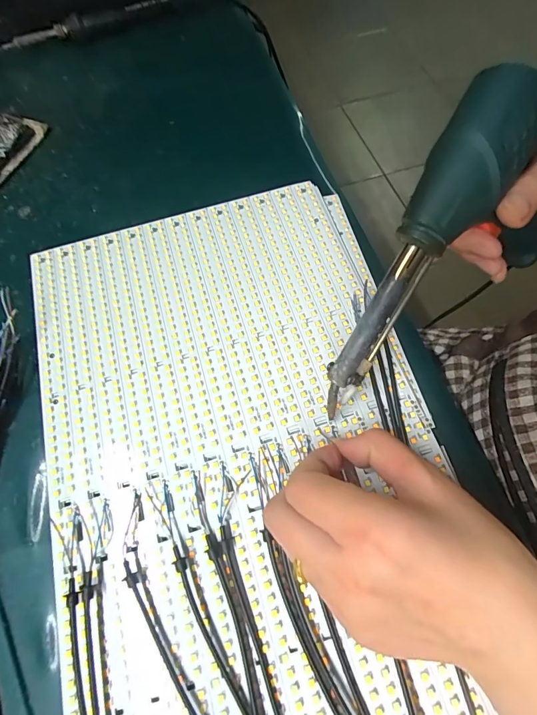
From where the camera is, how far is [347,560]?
157 millimetres

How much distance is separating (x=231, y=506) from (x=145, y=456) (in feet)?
0.203

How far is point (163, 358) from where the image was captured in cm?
26.3

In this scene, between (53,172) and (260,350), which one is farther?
(53,172)

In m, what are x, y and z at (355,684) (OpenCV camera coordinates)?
(0.043, 0.162, 0.189)

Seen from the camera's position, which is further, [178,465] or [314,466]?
[178,465]

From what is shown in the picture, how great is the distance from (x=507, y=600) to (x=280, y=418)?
14.0 centimetres

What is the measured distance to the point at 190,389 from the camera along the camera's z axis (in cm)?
25.4

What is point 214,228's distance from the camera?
12.04 inches

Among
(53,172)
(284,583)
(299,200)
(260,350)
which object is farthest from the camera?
(53,172)

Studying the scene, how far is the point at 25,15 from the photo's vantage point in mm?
394

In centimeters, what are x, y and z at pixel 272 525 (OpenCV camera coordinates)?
(0.2, 8.3, 18.8)

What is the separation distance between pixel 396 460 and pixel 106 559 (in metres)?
0.170

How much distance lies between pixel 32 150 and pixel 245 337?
0.932 feet

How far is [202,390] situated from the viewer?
253 mm

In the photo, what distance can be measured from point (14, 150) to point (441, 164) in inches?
14.27

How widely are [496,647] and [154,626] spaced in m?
0.161

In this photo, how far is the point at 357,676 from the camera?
7.47 inches

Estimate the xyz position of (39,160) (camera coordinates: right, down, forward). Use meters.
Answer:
(-0.210, -0.182, 0.351)

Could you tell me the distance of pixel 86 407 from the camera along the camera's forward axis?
0.824 ft

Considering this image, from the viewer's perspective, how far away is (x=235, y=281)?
11.26 inches

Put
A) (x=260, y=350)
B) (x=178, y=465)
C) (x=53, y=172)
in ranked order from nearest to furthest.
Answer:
1. (x=178, y=465)
2. (x=260, y=350)
3. (x=53, y=172)

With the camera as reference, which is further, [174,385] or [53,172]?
[53,172]
